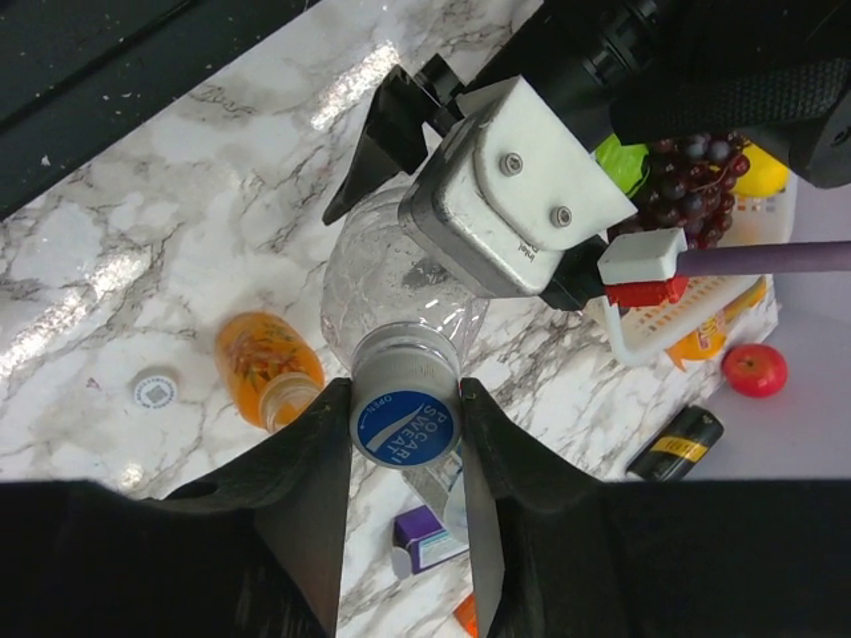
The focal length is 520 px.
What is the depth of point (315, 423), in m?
0.108
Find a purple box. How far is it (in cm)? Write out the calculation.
Location: (423, 545)
Opposite edges: (411, 512), (434, 567)
Span in pixels = √((434 − 411)² + (567 − 512)²) = 60 px
True span ≈ 6.0 cm
Depth = focal length × true span / span in pixels = 520 × 6.0 / 60 = 52.0 cm
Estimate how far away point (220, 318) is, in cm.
38.5
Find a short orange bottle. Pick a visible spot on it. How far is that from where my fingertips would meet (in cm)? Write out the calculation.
Where the fingertips would meet: pixel (407, 390), depth ≈ 14.9 cm
Short orange bottle: pixel (270, 371), depth ≈ 32.5 cm
Ahead = object depth − fingertip depth = 32.5 − 14.9 = 17.6 cm
Right of the fingertips ≈ -9.3 cm
Down from the fingertips ≈ 1.1 cm
Total distance = √(ahead² + right² + down²) = √(17.6² + (-9.3)² + 1.1²) = 19.9 cm
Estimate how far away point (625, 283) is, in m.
0.136
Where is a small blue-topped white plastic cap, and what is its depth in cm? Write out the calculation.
Location: (406, 371)
Opposite edges: (404, 323), (404, 468)
Span in pixels = 468 − 323 = 145 px
True span ≈ 3.9 cm
Depth = focal length × true span / span in pixels = 520 × 3.9 / 145 = 14.0 cm
